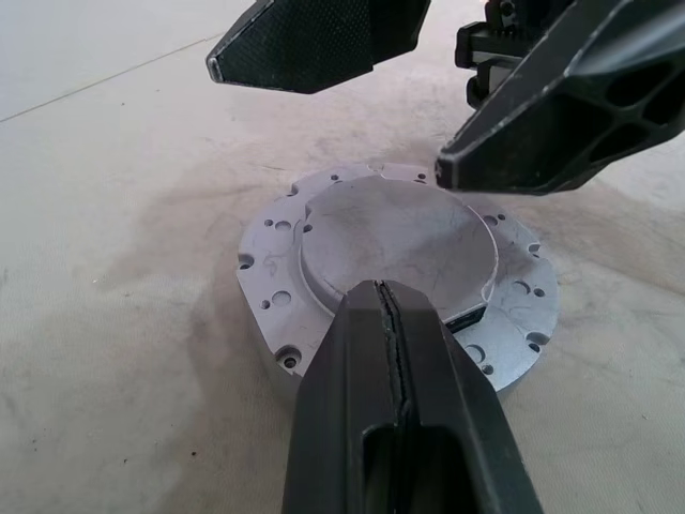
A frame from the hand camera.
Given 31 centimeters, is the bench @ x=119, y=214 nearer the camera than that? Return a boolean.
True
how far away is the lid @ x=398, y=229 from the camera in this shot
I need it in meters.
0.129 meters.
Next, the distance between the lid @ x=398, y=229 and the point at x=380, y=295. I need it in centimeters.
4.6 centimeters.
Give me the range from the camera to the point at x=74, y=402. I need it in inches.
4.7 inches.
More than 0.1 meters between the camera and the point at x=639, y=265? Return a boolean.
True
